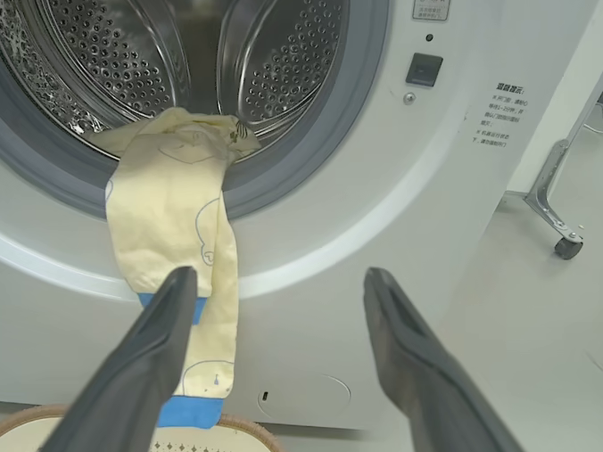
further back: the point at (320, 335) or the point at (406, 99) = The point at (320, 335)
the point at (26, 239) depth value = 15.0 inches
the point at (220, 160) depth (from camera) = 15.7 inches
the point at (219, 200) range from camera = 14.5 inches
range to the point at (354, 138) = 13.9 inches
